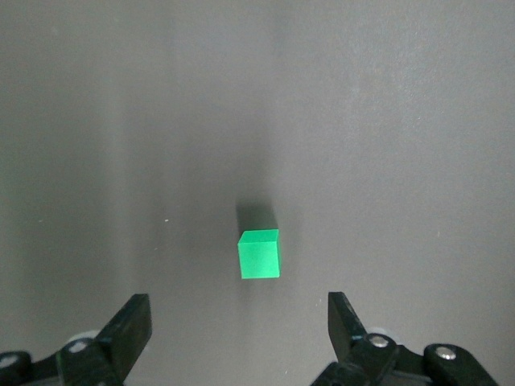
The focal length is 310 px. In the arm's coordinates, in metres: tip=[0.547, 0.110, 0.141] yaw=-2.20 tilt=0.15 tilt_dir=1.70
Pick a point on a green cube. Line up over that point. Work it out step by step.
Green cube: pixel (258, 245)
Spot straight below the gripper: (263, 240)
Error right in the picture ≈ -0.003 m
Error up in the picture ≈ -0.004 m
Picture right, in the arm's axes = (cos(yaw), sin(yaw)) = (cos(-2.20), sin(-2.20)) = (-0.589, -0.808)
Picture up, in the arm's axes = (-sin(yaw), cos(yaw)) = (0.808, -0.589)
Move = error right · picture right + error up · picture up = -0.003 · (-0.589, -0.808) + (-0.004) · (0.808, -0.589) = (-0.001, 0.005) m
New position = tip + move = (0.547, 0.110) + (-0.001, 0.005) = (0.546, 0.115) m
Length of the move = √((-0.001)² + 0.005²) = 0.005 m
Already lined up (within 0.02 m)? 0.005 < 0.02, so yes
